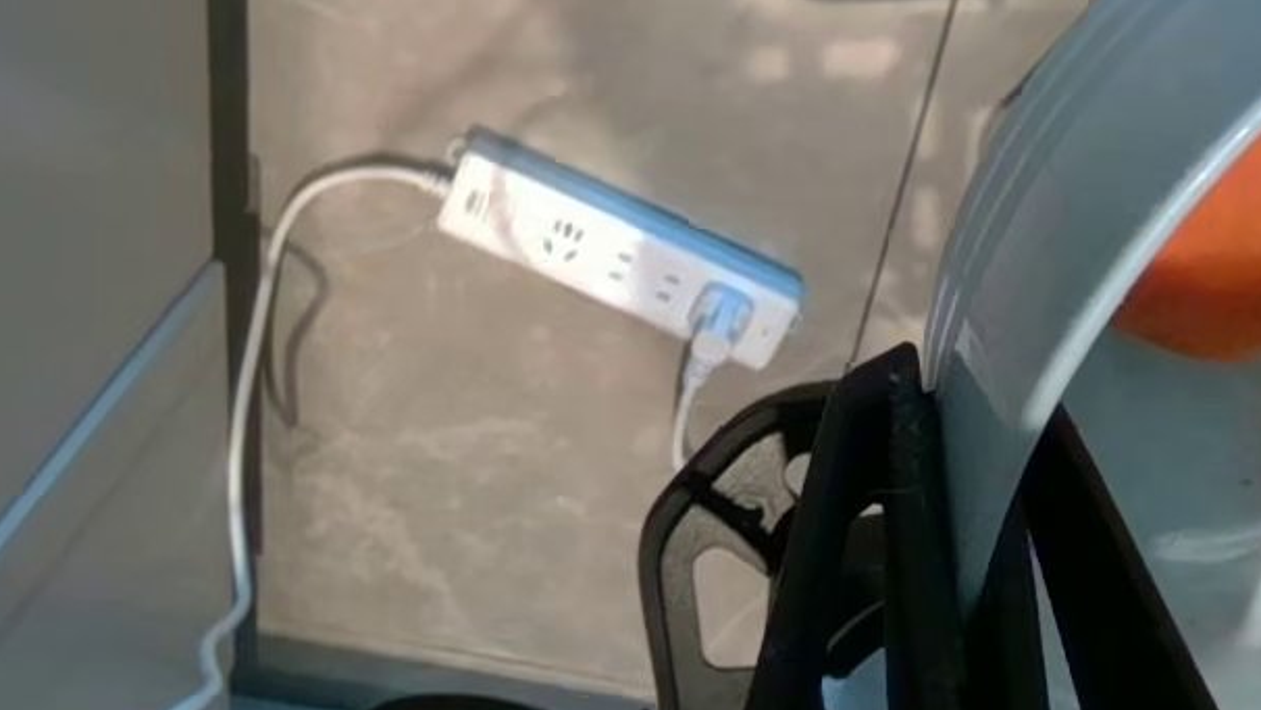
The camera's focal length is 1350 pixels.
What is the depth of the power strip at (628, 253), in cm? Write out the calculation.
Real span ≈ 20.9 cm
Edges: (455, 177), (794, 326)
Apparent span = sqrt((794 - 455)^2 + (326 - 177)^2) = 370 px
Distance = focal length * real span / apparent span = 1350 * 20.9 / 370 = 76.3 cm
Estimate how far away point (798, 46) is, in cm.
73.2
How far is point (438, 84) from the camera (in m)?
0.744
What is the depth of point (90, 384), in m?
0.573
